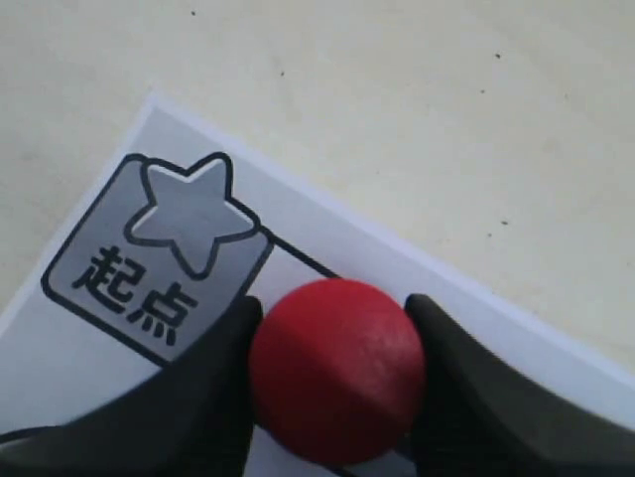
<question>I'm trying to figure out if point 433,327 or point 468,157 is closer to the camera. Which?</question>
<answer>point 433,327</answer>
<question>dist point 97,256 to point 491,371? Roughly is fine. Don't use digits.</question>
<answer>five inches</answer>
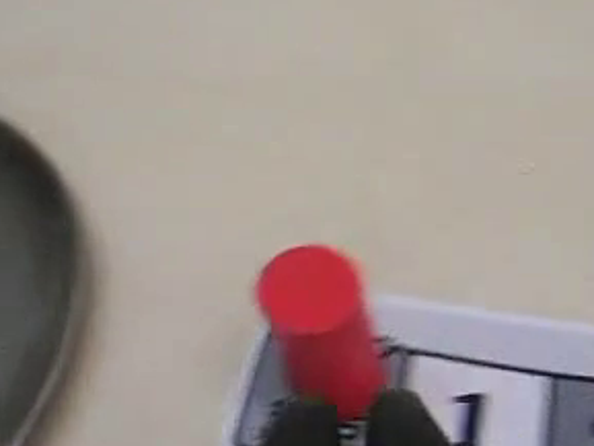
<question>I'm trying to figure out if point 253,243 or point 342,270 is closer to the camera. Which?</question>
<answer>point 342,270</answer>
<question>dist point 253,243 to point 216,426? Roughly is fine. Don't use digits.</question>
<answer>three inches</answer>
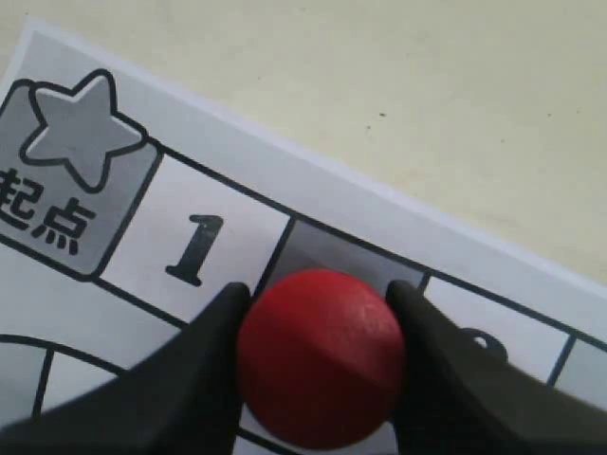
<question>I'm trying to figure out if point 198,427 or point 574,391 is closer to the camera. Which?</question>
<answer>point 198,427</answer>
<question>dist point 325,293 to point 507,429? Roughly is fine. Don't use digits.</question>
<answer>two inches</answer>
